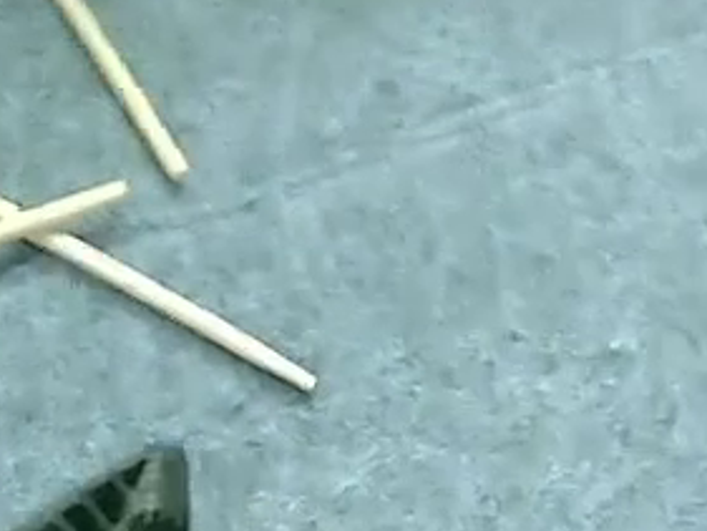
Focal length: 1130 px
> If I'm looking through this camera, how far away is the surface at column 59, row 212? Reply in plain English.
Relative to the camera, the surface at column 59, row 212 sits at a depth of 30 centimeters.
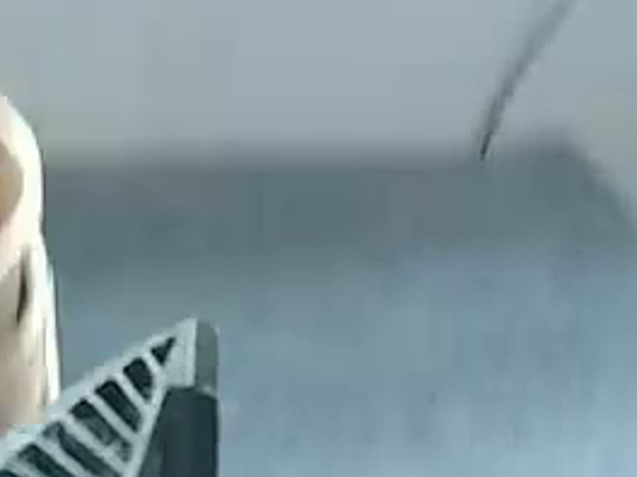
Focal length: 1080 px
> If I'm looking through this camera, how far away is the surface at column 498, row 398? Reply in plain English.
Relative to the camera, the surface at column 498, row 398 sits at a depth of 47 centimeters.
